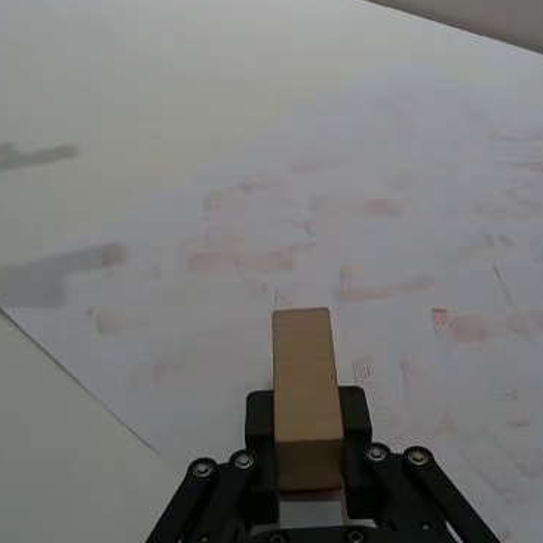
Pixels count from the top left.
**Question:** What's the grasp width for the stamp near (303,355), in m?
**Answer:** 0.018 metres

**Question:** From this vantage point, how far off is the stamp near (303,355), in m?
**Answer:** 0.172 metres

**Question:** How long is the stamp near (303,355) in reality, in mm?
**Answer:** 53 millimetres

